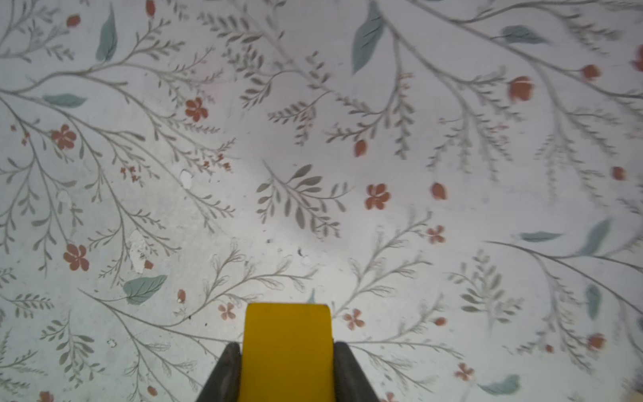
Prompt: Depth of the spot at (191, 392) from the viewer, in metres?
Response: 0.181 metres or so.

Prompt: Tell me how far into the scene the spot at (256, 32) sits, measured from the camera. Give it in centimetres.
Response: It's about 16.5 centimetres away.

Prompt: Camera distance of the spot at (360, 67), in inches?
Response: 6.8 inches or so.

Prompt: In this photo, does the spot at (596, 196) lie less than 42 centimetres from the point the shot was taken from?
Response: yes

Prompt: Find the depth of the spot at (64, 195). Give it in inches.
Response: Approximately 6.4 inches.

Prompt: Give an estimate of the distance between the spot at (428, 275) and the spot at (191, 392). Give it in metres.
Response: I'd say 0.182 metres.

